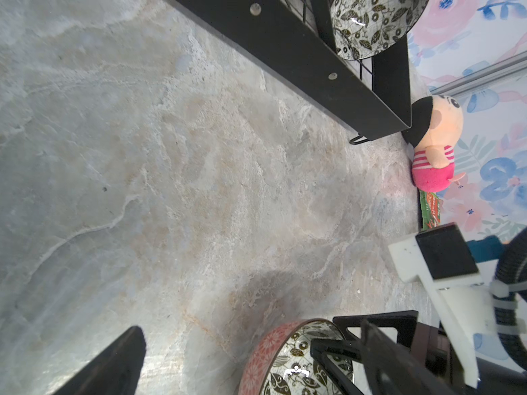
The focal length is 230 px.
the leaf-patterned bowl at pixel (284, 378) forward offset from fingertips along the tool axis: 0.06 m
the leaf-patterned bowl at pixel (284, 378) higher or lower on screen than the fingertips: lower
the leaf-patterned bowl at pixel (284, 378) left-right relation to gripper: right
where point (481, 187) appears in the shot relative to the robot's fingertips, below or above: above
